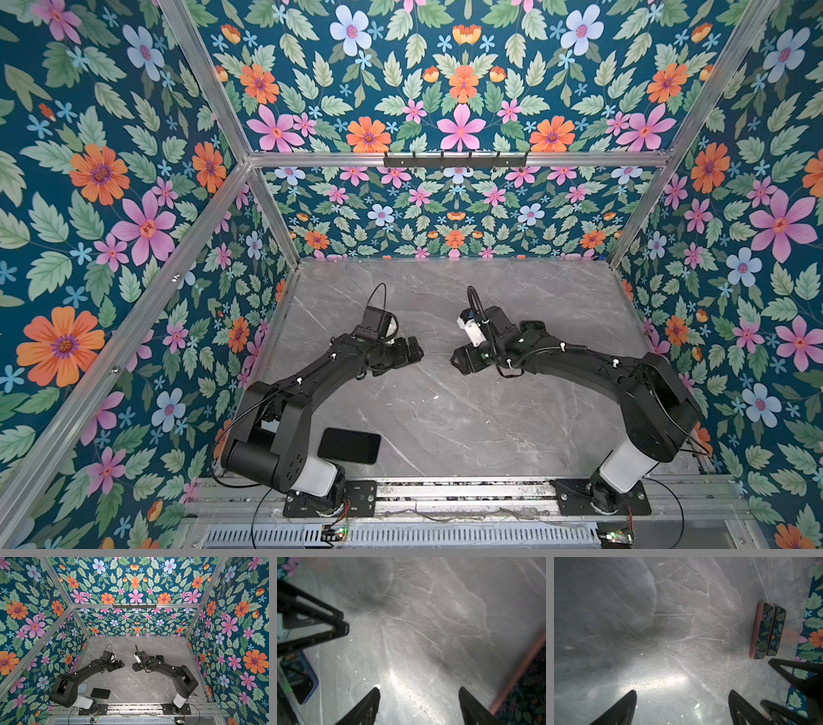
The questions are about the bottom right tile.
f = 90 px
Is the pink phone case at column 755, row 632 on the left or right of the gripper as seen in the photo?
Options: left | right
right
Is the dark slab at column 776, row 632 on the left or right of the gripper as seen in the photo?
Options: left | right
right
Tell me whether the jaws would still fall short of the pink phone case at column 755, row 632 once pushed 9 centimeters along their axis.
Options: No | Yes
Yes
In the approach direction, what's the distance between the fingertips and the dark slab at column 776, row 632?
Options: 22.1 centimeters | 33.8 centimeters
22.1 centimeters
